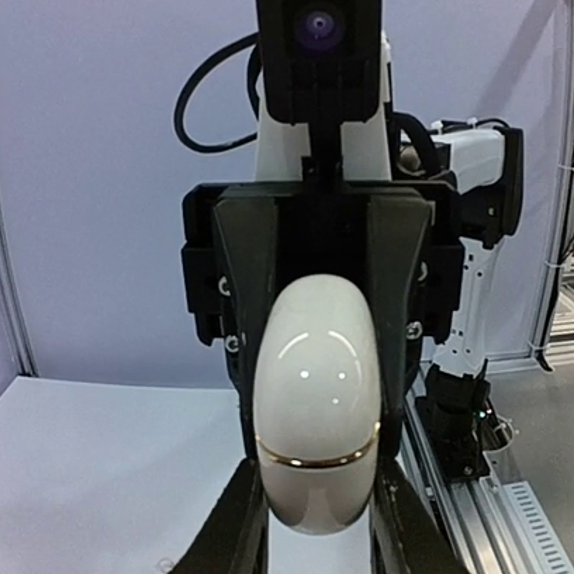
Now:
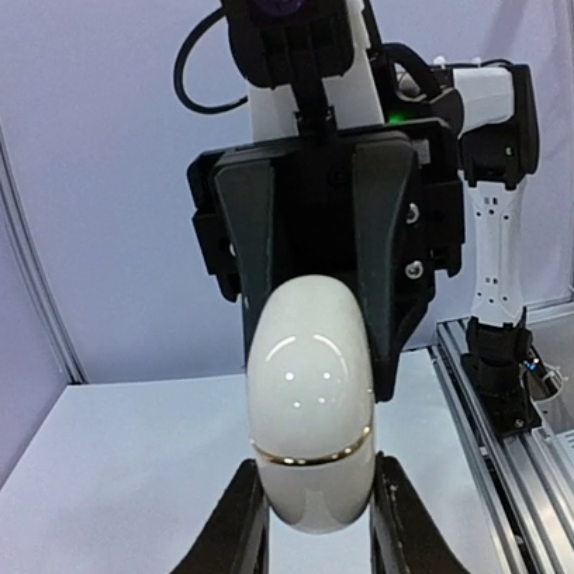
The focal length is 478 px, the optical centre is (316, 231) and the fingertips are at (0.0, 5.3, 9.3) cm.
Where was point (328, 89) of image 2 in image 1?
[344, 135]
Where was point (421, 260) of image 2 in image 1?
[420, 322]
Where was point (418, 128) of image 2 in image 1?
[427, 188]
